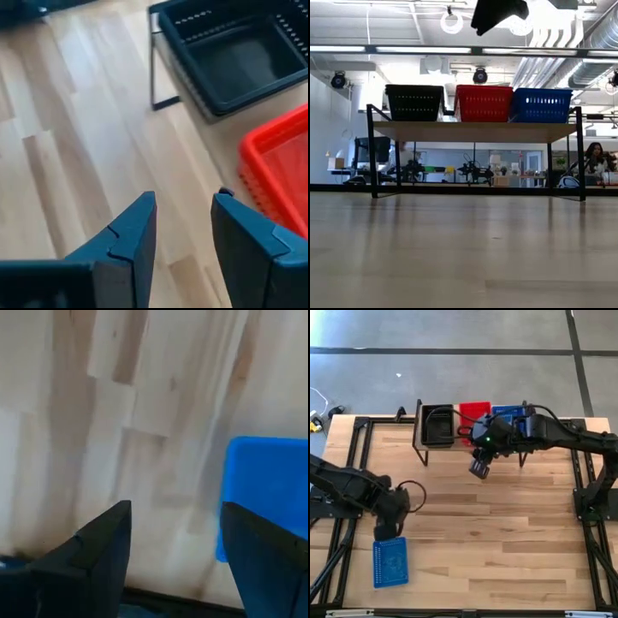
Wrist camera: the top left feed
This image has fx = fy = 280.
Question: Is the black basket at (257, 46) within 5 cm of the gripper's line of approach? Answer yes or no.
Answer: no

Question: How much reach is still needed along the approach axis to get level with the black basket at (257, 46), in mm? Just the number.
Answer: 235

